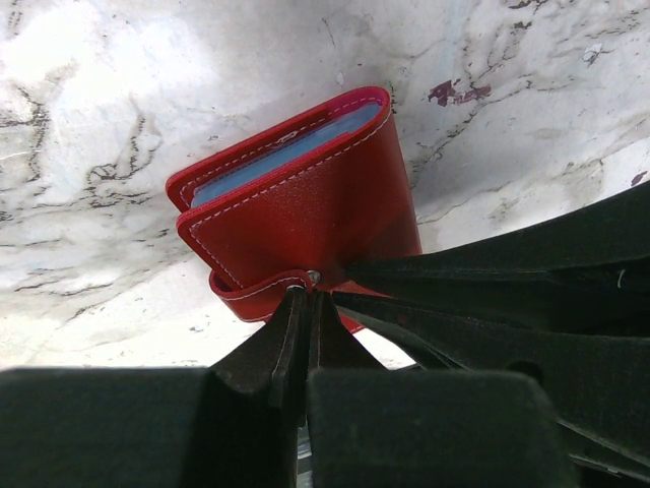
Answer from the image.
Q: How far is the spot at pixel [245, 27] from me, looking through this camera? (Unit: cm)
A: I'd say 10.4 centimeters.
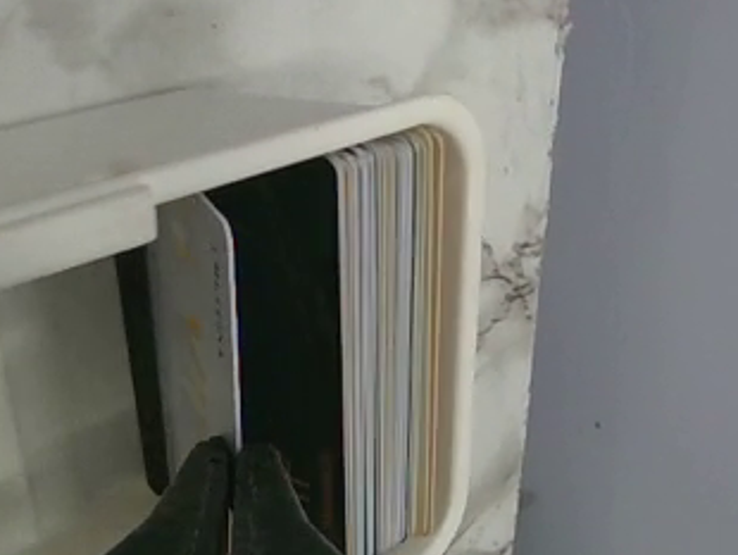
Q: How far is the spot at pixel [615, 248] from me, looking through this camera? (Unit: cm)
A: I'd say 32.1 centimeters.
